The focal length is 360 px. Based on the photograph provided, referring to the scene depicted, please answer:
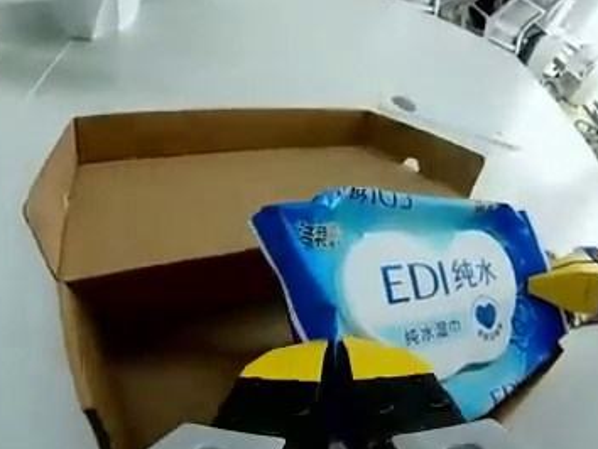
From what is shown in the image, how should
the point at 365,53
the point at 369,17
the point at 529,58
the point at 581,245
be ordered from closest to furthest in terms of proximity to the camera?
the point at 581,245
the point at 365,53
the point at 369,17
the point at 529,58

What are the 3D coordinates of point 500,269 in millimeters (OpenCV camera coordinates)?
(111, 28, 175)

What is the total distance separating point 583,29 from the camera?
3267 mm

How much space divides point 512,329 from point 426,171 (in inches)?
7.29

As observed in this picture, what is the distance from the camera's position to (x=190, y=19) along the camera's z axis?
0.473 m

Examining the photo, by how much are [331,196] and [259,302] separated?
14.0 cm

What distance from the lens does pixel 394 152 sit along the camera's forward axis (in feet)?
1.115

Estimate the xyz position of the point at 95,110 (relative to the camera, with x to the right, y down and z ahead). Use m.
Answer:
(-0.221, -0.113, 0.322)

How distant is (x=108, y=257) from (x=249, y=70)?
350 mm

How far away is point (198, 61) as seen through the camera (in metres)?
0.417

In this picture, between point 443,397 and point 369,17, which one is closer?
point 443,397

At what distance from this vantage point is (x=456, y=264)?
16.0 centimetres

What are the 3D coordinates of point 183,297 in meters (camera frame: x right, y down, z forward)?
(-0.073, 0.047, 0.212)

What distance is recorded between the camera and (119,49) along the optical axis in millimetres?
385

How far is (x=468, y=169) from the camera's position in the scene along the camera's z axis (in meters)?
0.277

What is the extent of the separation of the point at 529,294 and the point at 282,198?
0.174 metres

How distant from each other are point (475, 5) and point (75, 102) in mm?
3213

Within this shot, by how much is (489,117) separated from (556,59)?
4260mm

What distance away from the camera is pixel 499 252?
0.589ft

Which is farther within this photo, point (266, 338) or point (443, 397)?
point (266, 338)

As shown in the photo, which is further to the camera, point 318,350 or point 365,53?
point 365,53

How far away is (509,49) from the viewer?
2.554m

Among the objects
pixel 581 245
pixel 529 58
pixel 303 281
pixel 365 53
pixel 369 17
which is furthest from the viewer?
pixel 529 58
